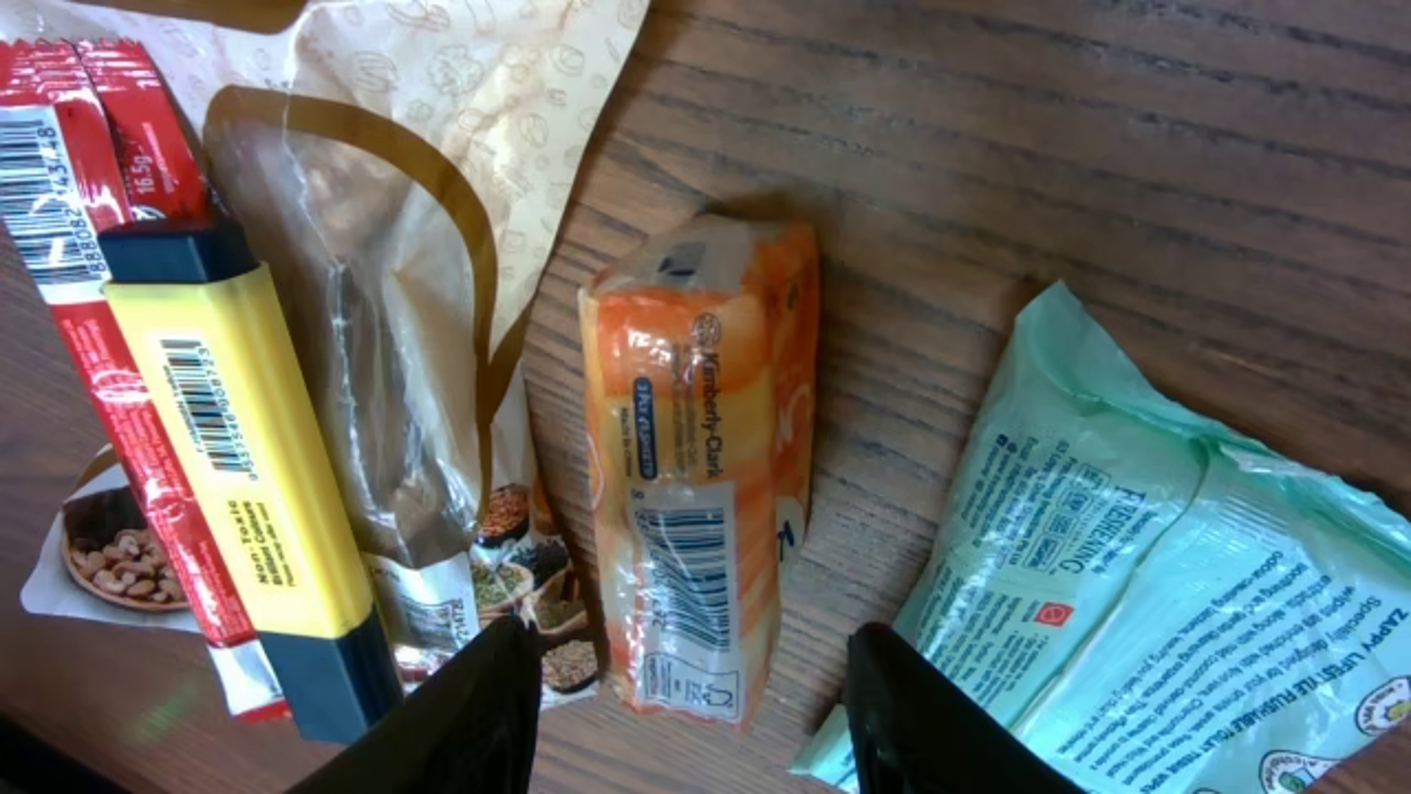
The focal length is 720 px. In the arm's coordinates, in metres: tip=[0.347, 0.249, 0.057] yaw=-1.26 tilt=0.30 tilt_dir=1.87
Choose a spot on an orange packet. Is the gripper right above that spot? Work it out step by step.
Orange packet: at (695, 464)
Going straight down, the gripper lands at: (721, 601)
Error right in the picture ≈ -0.003 m
Error up in the picture ≈ 0.022 m
Picture right, in the arm's axes = (cos(yaw), sin(yaw)) = (cos(-1.26), sin(-1.26)) = (0.306, -0.952)
Picture up, in the arm's axes = (-sin(yaw), cos(yaw)) = (0.952, 0.306)
Move = error right × picture right + error up × picture up = -0.003 × (0.306, -0.952) + 0.022 × (0.952, 0.306) = (0.020, 0.010) m
New position = tip + move = (0.347, 0.249) + (0.020, 0.010) = (0.367, 0.259) m
Distance to move = √(0.020² + 0.010²) = 0.022 m
Lined up (within 0.02 m)? 0.022 ≥ 0.02, so no
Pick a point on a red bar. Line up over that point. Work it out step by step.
Red bar: at (133, 100)
Going straight down, the gripper lands at: (721, 601)
Error right in the picture ≈ -0.107 m
Error up in the picture ≈ 0.067 m
Picture right, in the arm's axes = (cos(yaw), sin(yaw)) = (cos(-1.26), sin(-1.26)) = (0.306, -0.952)
Picture up, in the arm's axes = (-sin(yaw), cos(yaw)) = (0.952, 0.306)
Move = error right × picture right + error up × picture up = -0.107 × (0.306, -0.952) + 0.067 × (0.952, 0.306) = (0.031, 0.122) m
New position = tip + move = (0.347, 0.249) + (0.031, 0.122) = (0.378, 0.371) m
Distance to move = √(0.031² + 0.122²) = 0.126 m
Lined up before moving (within 0.02 m)? 0.126 ≥ 0.02, so no
